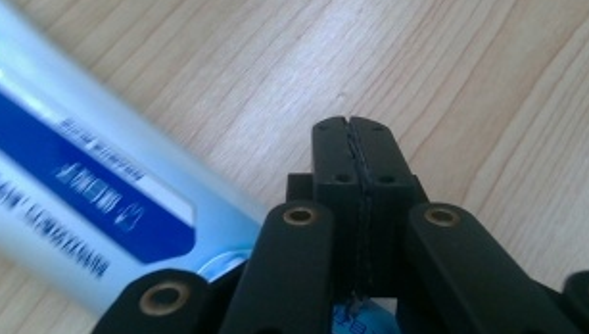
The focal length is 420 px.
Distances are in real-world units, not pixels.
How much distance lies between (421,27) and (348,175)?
0.232 feet

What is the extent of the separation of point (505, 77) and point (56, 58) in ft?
0.437

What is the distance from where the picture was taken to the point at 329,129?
0.345 ft

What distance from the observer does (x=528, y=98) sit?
12.2 centimetres

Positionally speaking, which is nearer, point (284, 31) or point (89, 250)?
point (89, 250)

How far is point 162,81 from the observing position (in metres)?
0.125

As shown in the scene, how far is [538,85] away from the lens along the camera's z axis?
0.405 feet

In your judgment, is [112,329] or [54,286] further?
[54,286]

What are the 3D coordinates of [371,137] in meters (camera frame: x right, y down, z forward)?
(0.018, -0.007, 0.097)

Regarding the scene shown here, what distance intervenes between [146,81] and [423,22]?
0.285 feet

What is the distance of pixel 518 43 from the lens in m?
0.127

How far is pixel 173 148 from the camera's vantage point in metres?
0.117

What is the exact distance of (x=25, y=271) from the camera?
11.3 centimetres

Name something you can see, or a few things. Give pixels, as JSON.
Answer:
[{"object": "toothpaste tube", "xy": [37, 167]}]

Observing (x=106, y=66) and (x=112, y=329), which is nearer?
(x=112, y=329)

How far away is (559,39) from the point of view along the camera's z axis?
0.417 ft

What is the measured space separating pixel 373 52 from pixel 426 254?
78 millimetres

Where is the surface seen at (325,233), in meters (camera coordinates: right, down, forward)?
(0.005, 0.011, 0.071)
